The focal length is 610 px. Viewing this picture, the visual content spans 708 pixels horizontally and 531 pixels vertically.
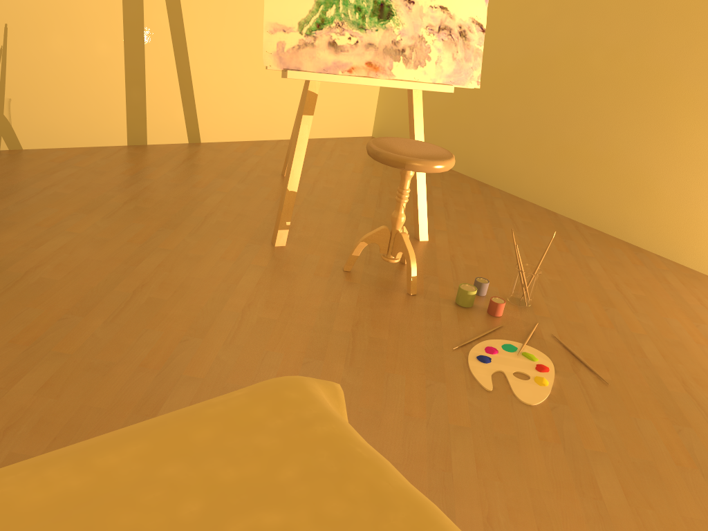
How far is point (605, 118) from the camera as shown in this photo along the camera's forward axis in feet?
11.4

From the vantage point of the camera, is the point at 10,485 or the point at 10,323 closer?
the point at 10,485

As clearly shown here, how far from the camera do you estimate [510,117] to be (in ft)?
13.0

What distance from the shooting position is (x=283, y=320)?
2.13 metres

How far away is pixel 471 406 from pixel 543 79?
2.57 meters

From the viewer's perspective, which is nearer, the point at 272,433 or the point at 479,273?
the point at 272,433

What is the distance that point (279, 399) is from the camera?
1.05 meters

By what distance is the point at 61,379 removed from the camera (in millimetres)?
1671

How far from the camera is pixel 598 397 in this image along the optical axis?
1991 millimetres

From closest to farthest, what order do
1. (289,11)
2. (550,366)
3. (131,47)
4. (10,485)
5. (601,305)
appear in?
(10,485), (550,366), (289,11), (601,305), (131,47)

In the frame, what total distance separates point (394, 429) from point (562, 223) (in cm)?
234

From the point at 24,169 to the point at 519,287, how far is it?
247cm

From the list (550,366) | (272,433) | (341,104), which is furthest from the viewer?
(341,104)

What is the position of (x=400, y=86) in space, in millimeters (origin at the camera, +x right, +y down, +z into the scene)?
(203, -778, 2669)

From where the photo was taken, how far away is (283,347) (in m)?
1.98

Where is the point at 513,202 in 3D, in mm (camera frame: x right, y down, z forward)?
(1007, -400, 3874)

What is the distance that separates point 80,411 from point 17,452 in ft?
0.60

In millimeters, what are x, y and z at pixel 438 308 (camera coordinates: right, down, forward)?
(327, 168, 2388)

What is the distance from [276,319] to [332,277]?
1.43 feet

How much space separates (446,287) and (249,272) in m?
0.82

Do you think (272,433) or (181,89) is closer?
(272,433)

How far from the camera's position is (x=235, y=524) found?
804mm

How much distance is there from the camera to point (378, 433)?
1664mm
